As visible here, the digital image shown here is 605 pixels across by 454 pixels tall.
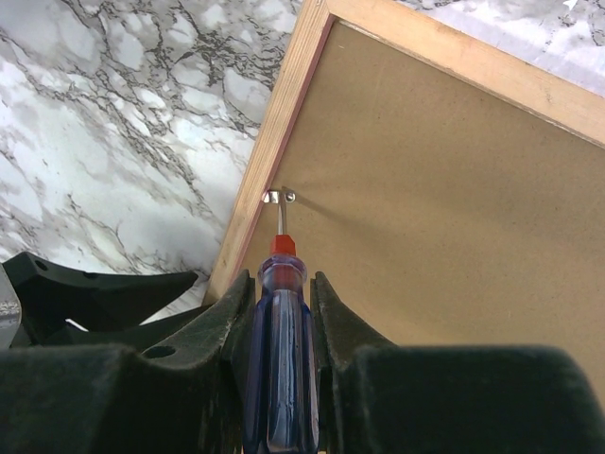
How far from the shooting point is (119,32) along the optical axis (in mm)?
239

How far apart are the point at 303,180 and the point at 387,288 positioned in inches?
3.35

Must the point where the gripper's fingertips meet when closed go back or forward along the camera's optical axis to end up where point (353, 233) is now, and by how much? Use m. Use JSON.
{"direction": "forward", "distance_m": 0.077}

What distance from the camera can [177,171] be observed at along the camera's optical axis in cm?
26.7

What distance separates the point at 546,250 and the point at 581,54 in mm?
93

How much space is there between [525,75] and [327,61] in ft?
0.309

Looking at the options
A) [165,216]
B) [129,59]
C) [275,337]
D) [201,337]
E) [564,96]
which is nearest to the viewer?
[201,337]

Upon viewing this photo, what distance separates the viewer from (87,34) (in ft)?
0.813

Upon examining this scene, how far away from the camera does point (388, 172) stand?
205 mm

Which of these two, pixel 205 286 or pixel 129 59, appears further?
pixel 205 286

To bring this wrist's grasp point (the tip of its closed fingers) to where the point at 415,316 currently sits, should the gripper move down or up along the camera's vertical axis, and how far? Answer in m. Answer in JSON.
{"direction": "down", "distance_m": 0.036}

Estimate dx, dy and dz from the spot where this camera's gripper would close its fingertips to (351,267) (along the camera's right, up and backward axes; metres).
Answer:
(0.035, -0.004, -0.087)

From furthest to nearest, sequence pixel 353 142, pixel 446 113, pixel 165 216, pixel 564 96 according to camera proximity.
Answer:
1. pixel 165 216
2. pixel 353 142
3. pixel 446 113
4. pixel 564 96

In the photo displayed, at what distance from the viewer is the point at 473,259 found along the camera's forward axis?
208 mm

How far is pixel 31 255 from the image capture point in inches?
7.92

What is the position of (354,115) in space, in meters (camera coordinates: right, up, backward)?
(0.026, 0.061, -0.200)

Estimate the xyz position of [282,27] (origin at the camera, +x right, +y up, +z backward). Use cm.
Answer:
(-1.3, 11.1, -20.3)

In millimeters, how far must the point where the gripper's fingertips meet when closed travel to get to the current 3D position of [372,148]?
94

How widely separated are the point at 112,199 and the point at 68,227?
7.1 centimetres

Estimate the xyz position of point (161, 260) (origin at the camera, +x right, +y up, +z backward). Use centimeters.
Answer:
(-12.1, -2.6, -30.9)

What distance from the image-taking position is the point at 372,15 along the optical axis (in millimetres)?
176

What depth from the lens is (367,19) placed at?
17.7cm

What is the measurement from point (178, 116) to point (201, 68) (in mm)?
38

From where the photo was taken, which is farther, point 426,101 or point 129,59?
point 129,59

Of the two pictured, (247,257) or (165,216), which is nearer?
(247,257)

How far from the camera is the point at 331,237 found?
9.17 inches
